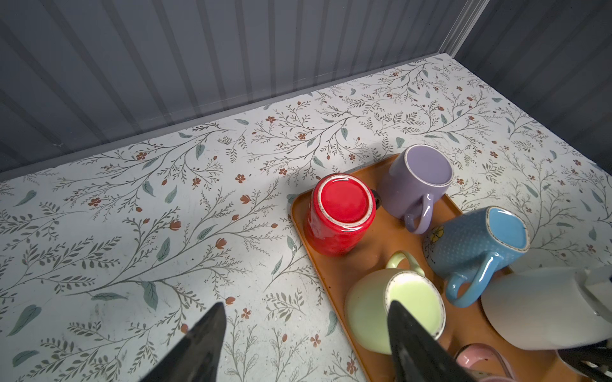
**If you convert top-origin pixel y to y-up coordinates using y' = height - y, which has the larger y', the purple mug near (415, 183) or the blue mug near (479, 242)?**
The purple mug.

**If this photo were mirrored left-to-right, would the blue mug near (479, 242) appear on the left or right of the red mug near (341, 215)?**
Left.

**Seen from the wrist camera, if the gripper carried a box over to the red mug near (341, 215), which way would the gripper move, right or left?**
Right.

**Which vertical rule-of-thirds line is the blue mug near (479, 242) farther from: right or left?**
Left.

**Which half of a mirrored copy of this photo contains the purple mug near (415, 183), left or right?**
Left.

